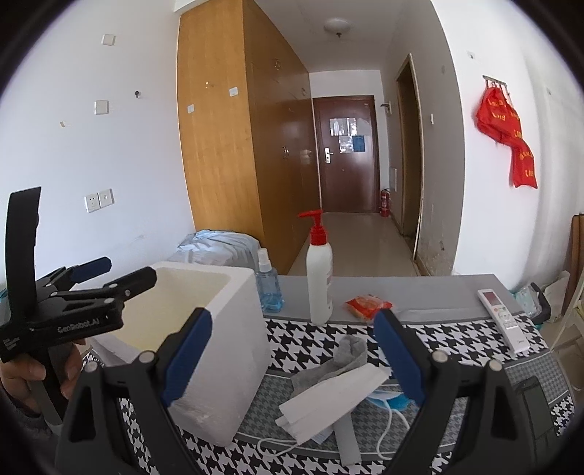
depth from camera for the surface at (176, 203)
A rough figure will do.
141 centimeters

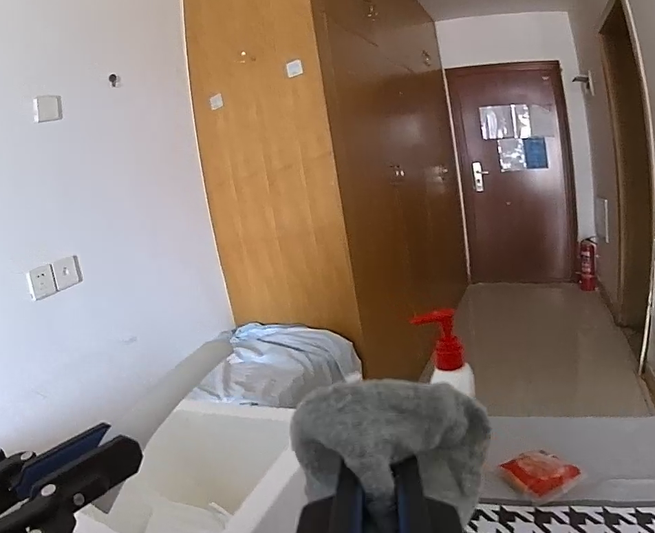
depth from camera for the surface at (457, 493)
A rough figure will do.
11 centimeters

